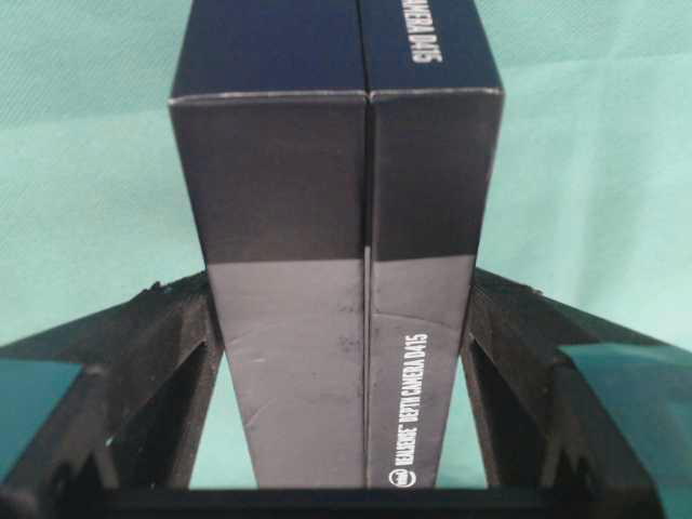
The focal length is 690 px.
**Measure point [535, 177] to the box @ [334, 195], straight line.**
Just about 16.2 centimeters.

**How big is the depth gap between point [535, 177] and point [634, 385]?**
by 16.7 centimeters

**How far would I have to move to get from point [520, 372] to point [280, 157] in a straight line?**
I get 5.3 centimeters.

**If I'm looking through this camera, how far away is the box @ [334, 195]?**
Looks like 11.5 centimeters.

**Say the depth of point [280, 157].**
That's 11.0 centimeters.

